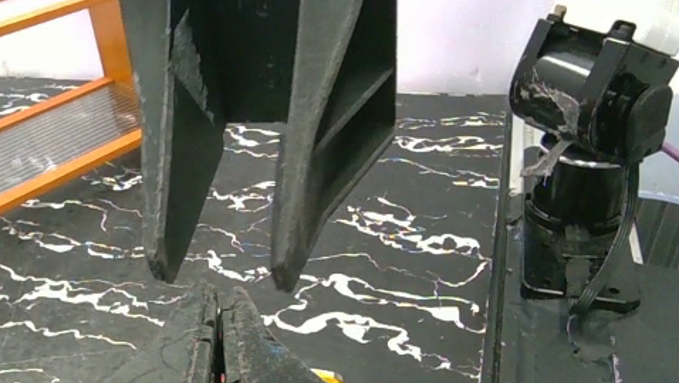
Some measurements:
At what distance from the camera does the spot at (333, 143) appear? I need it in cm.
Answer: 18.0 centimeters
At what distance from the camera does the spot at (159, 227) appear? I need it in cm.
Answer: 15.6 centimeters
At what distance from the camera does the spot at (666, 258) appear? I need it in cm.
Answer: 47.3 centimeters
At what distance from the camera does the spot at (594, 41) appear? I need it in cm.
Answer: 41.5 centimeters
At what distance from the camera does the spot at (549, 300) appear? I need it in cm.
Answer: 43.5 centimeters
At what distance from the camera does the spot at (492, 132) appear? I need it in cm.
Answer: 63.5 centimeters
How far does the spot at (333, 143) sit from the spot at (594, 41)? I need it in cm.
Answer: 29.3 centimeters
